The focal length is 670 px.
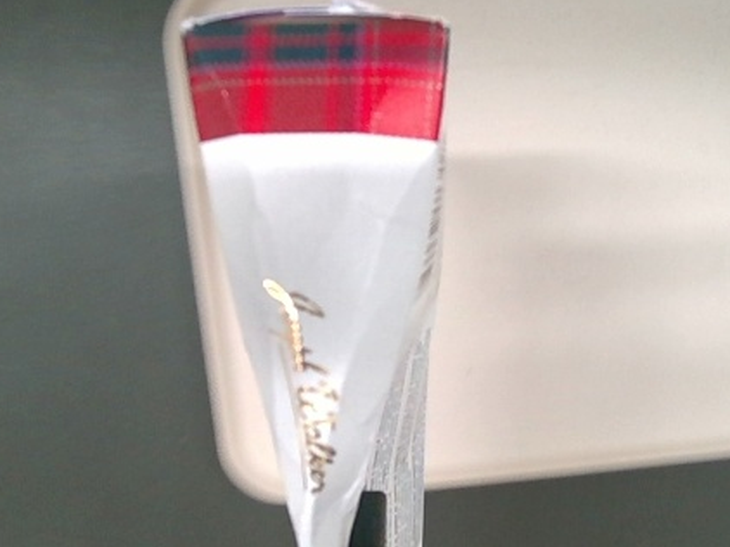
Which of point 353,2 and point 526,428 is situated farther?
point 526,428

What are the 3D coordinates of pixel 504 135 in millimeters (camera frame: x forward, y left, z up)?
(341, -71, 69)

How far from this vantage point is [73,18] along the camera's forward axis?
329mm

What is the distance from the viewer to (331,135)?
113 mm

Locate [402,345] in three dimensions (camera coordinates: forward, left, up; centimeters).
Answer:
(11.9, -0.7, -1.3)

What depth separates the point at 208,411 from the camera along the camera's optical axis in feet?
1.19

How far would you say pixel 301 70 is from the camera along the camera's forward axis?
0.11 m

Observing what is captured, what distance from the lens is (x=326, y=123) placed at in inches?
4.43

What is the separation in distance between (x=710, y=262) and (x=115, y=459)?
33.9cm

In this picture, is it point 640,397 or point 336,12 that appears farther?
point 640,397

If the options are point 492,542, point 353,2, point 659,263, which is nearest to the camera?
point 353,2

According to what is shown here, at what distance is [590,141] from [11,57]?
28.7 centimetres

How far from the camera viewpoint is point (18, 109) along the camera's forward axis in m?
0.34

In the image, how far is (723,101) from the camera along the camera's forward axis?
341 millimetres

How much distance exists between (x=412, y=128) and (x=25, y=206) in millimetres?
290

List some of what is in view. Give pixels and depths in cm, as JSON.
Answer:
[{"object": "long slim dark-red cookie box", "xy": [327, 229], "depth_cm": 11.4}]

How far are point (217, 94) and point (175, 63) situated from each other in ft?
0.79

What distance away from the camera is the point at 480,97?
337mm
